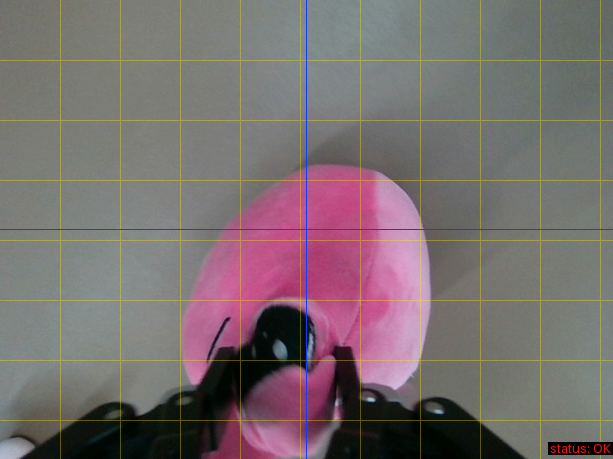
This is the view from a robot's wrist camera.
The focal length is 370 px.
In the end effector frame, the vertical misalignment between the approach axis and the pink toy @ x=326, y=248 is 0.05 metres up.
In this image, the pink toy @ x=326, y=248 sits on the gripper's right.
